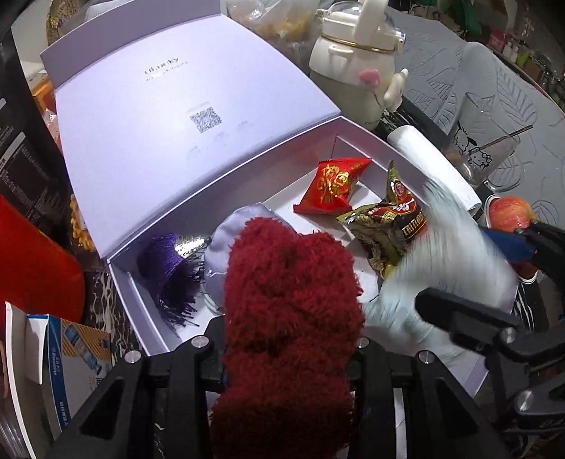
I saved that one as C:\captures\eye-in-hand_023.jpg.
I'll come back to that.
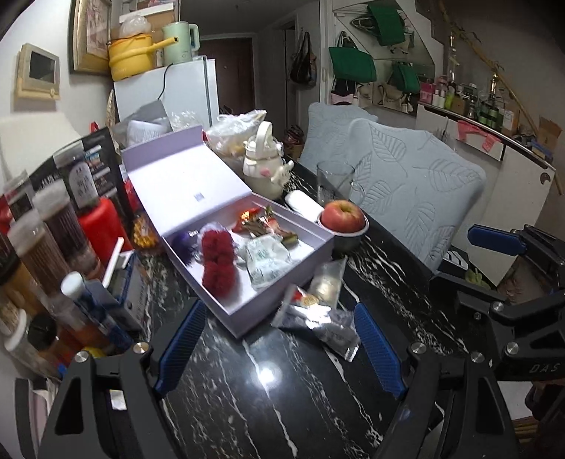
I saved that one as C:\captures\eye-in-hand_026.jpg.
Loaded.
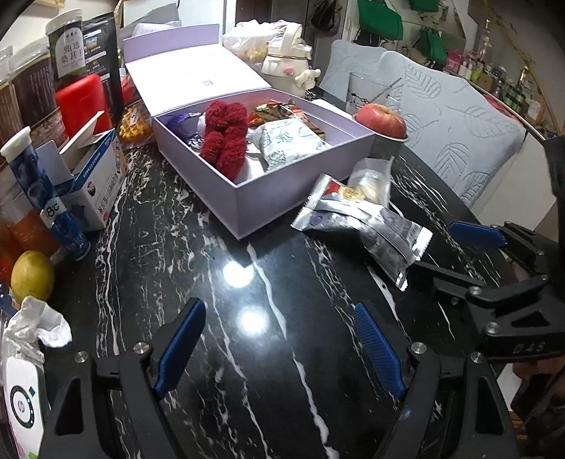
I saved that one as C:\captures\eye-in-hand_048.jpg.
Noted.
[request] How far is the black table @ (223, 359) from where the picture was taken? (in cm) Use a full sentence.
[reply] The camera is separated from the black table @ (223, 359) by 13.4 cm.
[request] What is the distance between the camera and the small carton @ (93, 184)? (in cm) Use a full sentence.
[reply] The z-distance from the camera to the small carton @ (93, 184) is 17.2 cm.
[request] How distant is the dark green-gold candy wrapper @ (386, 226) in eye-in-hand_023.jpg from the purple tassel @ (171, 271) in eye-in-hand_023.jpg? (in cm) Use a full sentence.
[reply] The purple tassel @ (171, 271) in eye-in-hand_023.jpg and the dark green-gold candy wrapper @ (386, 226) in eye-in-hand_023.jpg are 13.6 cm apart.
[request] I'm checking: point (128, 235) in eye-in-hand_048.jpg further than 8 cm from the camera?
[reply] Yep.
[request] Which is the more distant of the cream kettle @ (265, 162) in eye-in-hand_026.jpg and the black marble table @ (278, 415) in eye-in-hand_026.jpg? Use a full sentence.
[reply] Comparing the cream kettle @ (265, 162) in eye-in-hand_026.jpg with the black marble table @ (278, 415) in eye-in-hand_026.jpg, the object at greater depth is the cream kettle.
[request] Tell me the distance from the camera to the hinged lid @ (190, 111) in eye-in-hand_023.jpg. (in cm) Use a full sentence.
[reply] The distance between the lens and the hinged lid @ (190, 111) in eye-in-hand_023.jpg is 14.4 cm.
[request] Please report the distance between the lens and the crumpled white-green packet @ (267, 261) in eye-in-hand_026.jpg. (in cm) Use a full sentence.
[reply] As far as I can tell, the crumpled white-green packet @ (267, 261) in eye-in-hand_026.jpg is 35.2 cm from the camera.
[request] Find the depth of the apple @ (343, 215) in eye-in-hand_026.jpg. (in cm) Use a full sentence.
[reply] The apple @ (343, 215) in eye-in-hand_026.jpg appears at a camera distance of 38.2 cm.
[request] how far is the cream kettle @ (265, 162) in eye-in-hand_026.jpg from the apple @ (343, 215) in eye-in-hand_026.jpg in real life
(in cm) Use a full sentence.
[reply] The segment joining the apple @ (343, 215) in eye-in-hand_026.jpg and the cream kettle @ (265, 162) in eye-in-hand_026.jpg has a length of 22.5 cm.
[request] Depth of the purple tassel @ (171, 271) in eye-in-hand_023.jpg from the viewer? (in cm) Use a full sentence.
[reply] Measured from the camera, the purple tassel @ (171, 271) in eye-in-hand_023.jpg is 12.2 cm away.
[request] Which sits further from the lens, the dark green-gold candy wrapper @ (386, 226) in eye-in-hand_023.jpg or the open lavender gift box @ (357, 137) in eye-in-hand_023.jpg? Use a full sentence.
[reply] Ranking the open lavender gift box @ (357, 137) in eye-in-hand_023.jpg and the dark green-gold candy wrapper @ (386, 226) in eye-in-hand_023.jpg by depth, the farther comes out as the open lavender gift box.
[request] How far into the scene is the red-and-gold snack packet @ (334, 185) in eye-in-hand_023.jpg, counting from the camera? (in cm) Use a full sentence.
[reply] From where the picture was taken, the red-and-gold snack packet @ (334, 185) in eye-in-hand_023.jpg is about 16.8 cm away.
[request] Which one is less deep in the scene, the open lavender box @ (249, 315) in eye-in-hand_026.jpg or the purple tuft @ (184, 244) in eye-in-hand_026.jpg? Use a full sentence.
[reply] Out of the open lavender box @ (249, 315) in eye-in-hand_026.jpg and the purple tuft @ (184, 244) in eye-in-hand_026.jpg, closest to the camera is the open lavender box.
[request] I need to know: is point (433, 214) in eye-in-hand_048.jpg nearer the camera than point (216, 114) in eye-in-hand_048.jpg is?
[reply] Nope.
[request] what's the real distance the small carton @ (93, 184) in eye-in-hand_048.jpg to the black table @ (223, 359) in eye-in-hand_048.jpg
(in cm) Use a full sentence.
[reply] The distance from the small carton @ (93, 184) in eye-in-hand_048.jpg to the black table @ (223, 359) in eye-in-hand_048.jpg is 21.0 cm.
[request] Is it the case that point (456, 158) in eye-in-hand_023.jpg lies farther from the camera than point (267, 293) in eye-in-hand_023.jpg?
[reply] Yep.
